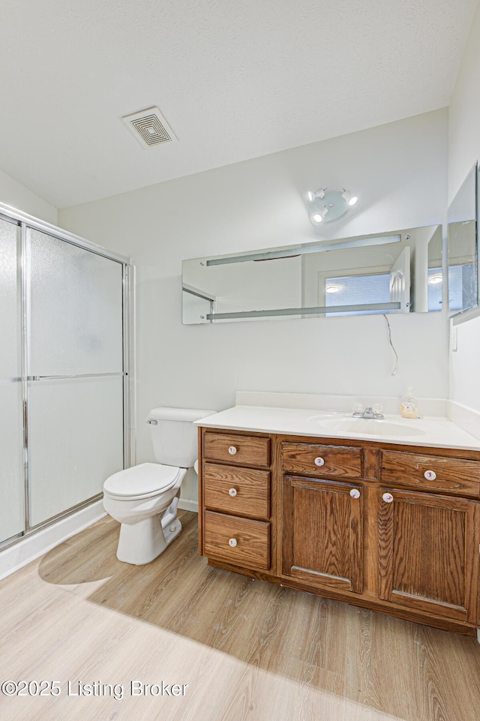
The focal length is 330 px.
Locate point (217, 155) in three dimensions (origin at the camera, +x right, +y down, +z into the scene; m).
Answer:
(-0.15, -1.35, 2.17)

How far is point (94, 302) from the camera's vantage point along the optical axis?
2.33 m

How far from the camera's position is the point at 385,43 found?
1.49 m

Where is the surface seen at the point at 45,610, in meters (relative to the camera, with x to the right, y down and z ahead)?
(-0.87, 1.12, 1.48)

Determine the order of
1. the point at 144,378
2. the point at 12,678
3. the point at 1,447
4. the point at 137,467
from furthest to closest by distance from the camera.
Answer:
the point at 144,378, the point at 137,467, the point at 1,447, the point at 12,678

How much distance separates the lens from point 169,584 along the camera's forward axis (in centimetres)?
164

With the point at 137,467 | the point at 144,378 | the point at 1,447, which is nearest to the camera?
the point at 1,447

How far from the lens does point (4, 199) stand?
2.35 metres

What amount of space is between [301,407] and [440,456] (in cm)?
84

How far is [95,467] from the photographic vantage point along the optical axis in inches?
91.9

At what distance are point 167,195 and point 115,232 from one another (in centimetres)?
54

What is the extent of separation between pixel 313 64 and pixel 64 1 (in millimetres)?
1106

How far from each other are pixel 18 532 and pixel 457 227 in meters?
2.77

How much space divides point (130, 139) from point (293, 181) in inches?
42.0

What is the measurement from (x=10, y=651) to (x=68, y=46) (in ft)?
8.54

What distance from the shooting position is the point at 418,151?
1807 millimetres

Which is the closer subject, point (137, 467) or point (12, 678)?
point (12, 678)

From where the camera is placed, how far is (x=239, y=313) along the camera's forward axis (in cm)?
217

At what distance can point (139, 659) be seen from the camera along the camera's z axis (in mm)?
1237

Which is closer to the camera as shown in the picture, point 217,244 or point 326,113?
point 326,113

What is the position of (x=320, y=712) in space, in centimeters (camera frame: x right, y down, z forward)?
(26, 113, 106)

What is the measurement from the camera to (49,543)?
1.97 meters

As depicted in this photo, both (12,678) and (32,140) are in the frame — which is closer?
(12,678)
